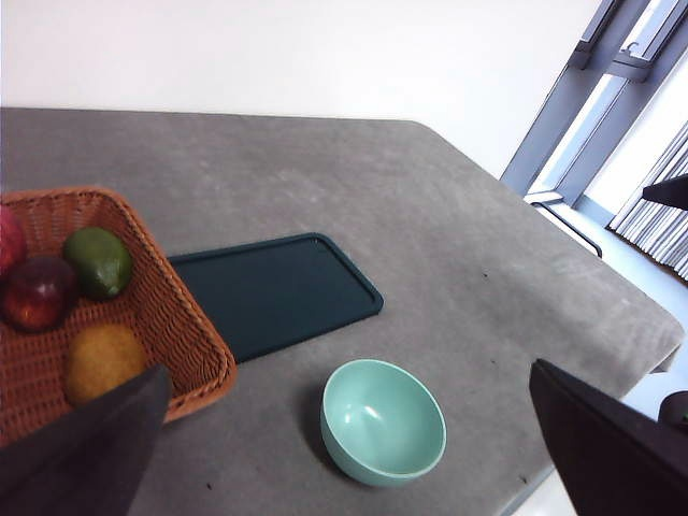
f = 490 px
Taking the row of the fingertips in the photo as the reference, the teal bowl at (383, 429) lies below it.
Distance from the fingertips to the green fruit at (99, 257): 0.42 metres.
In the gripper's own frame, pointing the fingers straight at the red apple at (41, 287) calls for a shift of 0.26 metres to the left and 0.10 metres down.
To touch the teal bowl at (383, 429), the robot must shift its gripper 0.03 metres to the right, 0.26 metres down and 0.30 metres forward.
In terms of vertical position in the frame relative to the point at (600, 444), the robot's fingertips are further up.
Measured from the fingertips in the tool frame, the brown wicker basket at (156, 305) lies 0.19 metres to the left, 0.14 metres down and 0.32 metres forward.
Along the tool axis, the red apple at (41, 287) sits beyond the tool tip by 0.27 metres.
